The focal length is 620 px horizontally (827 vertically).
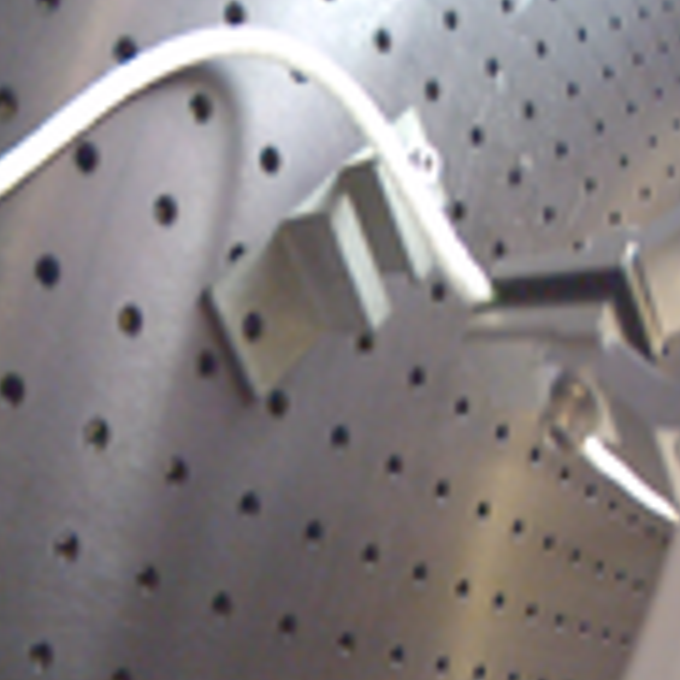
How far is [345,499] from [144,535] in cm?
7.0

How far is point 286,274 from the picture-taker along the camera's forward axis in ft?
0.615

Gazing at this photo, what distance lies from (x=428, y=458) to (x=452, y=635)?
6.1cm

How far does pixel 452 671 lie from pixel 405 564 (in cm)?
5.0

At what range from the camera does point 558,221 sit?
267mm

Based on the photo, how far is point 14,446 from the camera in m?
0.148

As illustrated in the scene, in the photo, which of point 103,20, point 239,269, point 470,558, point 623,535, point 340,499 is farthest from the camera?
point 623,535

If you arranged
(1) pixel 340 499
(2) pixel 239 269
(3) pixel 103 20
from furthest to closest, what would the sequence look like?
(1) pixel 340 499 → (2) pixel 239 269 → (3) pixel 103 20

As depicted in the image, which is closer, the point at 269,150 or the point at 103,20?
the point at 103,20

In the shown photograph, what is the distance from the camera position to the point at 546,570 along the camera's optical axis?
0.276 meters

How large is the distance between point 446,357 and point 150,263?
0.114 metres

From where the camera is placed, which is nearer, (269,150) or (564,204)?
(269,150)

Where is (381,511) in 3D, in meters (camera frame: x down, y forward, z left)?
(0.046, 0.217, -0.015)

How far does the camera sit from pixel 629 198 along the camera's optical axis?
302 millimetres

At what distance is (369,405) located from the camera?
212mm

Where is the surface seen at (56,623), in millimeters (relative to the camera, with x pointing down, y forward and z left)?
(59, 155, 79)

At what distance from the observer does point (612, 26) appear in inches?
11.63

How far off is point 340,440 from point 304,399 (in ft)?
0.075

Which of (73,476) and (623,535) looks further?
(623,535)

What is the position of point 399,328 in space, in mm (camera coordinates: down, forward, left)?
(-3, 218, -21)

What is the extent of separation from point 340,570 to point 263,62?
0.421ft

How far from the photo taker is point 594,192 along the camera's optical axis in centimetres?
28.3

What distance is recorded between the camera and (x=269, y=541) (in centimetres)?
19.2
